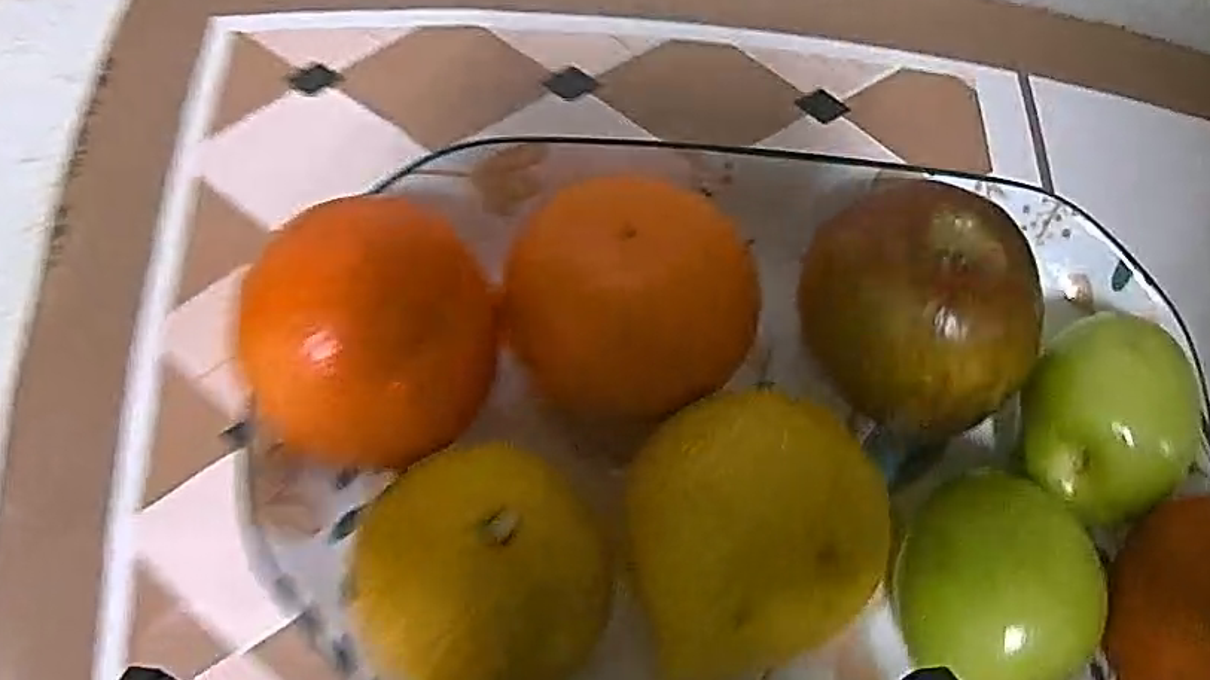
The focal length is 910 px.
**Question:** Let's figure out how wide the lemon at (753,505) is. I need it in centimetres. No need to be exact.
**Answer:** 6cm.

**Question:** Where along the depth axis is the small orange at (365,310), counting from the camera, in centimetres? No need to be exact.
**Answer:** 19cm.

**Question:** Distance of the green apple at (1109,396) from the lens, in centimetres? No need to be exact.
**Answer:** 19cm.

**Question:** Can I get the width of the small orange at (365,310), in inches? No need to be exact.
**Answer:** 2in.

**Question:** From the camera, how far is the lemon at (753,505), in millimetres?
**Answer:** 173mm.

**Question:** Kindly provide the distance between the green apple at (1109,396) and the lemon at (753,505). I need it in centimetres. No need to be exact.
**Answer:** 10cm.

